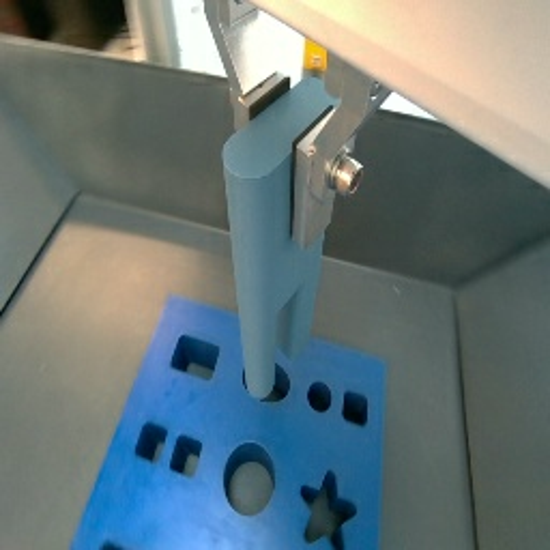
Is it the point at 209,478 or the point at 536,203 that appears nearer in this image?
the point at 209,478

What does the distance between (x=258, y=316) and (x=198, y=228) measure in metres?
0.32

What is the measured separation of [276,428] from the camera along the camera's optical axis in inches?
11.70

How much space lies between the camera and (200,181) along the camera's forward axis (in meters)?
0.43

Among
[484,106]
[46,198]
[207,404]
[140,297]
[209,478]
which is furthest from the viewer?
[46,198]

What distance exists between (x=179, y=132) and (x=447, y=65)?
0.38 m

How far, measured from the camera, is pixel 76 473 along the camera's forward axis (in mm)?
322

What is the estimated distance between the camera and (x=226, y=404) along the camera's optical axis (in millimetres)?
306

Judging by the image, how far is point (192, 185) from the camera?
1.441ft

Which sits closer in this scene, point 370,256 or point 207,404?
point 207,404

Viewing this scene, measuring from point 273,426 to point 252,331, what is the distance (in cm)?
14.3

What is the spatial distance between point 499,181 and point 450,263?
3.56 inches

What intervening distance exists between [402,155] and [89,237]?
408 mm

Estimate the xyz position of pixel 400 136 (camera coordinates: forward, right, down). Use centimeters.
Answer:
(35.6, 14.1, -11.1)

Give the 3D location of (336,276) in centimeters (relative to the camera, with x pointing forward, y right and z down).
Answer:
(43.7, 8.8, 0.1)

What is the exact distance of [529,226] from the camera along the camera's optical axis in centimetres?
36.5

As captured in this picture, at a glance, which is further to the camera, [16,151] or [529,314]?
[16,151]

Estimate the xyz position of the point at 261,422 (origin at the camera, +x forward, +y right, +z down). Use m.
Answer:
(0.300, -0.007, 0.099)

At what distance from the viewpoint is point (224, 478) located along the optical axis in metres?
0.28

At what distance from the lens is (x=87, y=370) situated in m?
0.37

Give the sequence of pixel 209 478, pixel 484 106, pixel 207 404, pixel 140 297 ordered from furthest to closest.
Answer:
pixel 140 297, pixel 207 404, pixel 209 478, pixel 484 106

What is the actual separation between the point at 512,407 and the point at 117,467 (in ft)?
1.20

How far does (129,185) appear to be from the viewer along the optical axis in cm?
46.2
